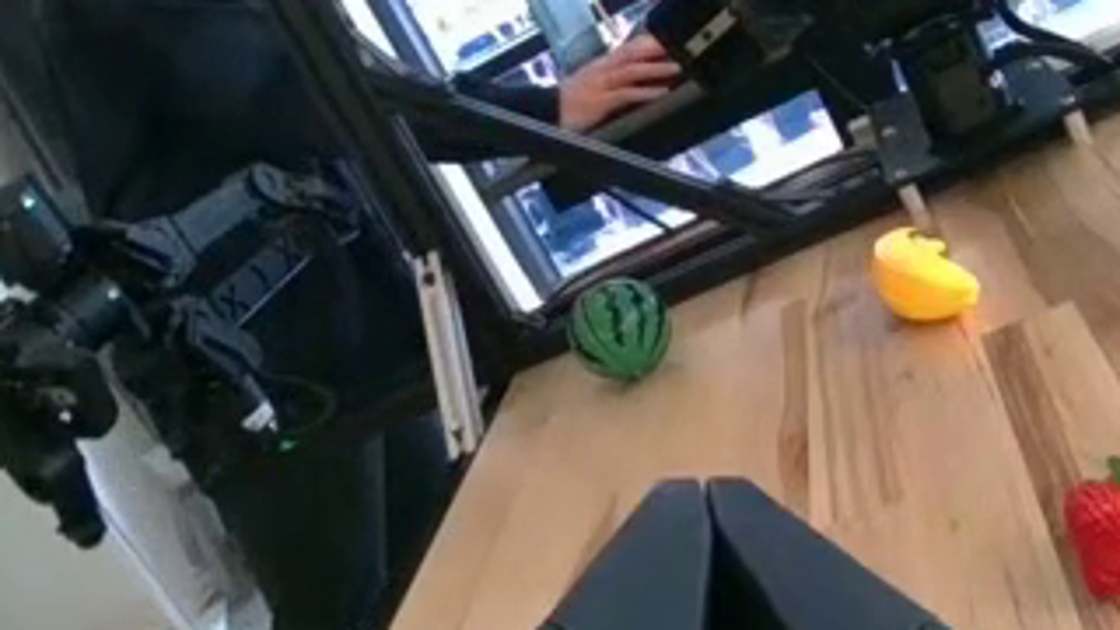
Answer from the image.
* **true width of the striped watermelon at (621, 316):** 5.9 centimetres.
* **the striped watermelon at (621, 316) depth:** 68.4 centimetres.
